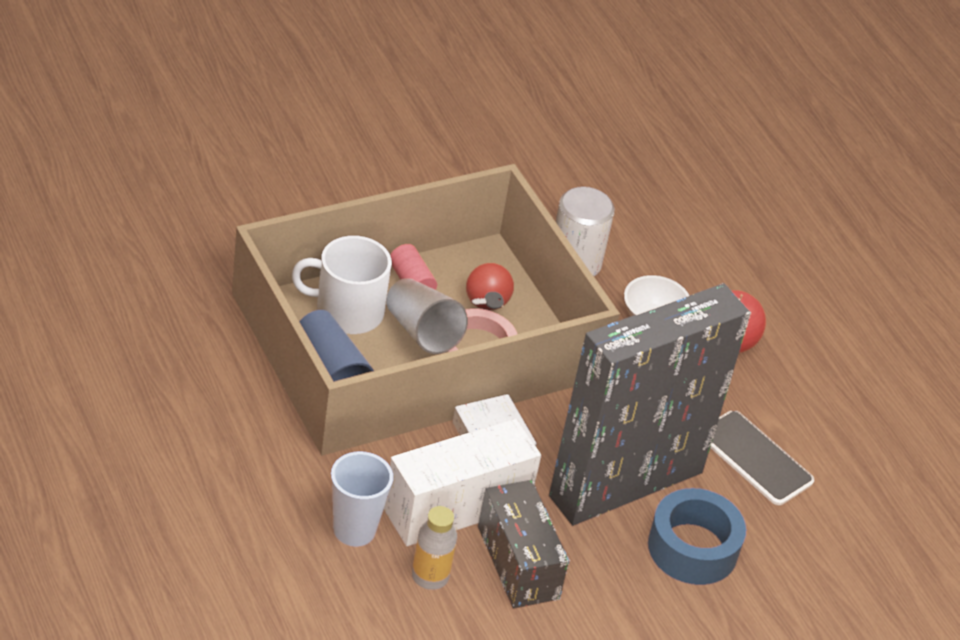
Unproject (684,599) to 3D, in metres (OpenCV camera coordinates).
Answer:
(0.244, 0.333, 2.663)

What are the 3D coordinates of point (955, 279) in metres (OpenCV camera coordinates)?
(0.667, -0.057, 3.133)

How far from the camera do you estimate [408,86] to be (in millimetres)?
3280

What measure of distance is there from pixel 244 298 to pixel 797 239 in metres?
0.80

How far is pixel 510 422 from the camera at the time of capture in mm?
2699

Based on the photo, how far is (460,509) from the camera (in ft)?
8.75

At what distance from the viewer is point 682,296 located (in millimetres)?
2997

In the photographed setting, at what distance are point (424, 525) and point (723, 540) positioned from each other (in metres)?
0.39

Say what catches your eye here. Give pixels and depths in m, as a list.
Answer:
- mug [350, 282]: 2.838 m
- key [491, 300]: 2.909 m

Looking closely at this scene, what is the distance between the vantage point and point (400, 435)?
279.0 centimetres

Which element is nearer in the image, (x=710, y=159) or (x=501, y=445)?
(x=501, y=445)

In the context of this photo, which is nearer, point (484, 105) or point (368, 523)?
point (368, 523)

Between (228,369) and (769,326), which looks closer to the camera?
(228,369)

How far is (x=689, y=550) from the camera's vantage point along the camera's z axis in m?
2.65

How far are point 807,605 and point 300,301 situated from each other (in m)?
0.77

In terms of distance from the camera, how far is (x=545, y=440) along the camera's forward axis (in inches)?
110.87

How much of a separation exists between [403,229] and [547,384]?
11.89 inches

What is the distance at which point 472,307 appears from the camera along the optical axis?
116.71 inches
